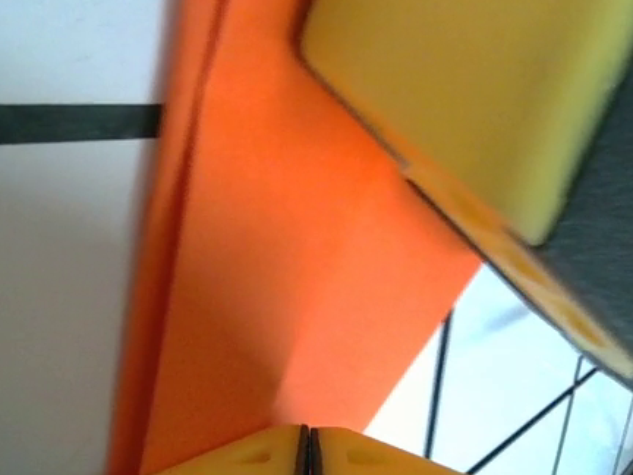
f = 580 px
What is the distance between the camera and the point at column 481, row 390? I need it in inches. Roughly is fine.
Answer: 6 in
Which has more distance from the camera: the point at column 412, row 72 or the point at column 268, row 345?
Answer: The point at column 268, row 345
Depth estimate for the point at column 554, row 307, please. I need it in inches. Roughly is fine.
Answer: 3 in
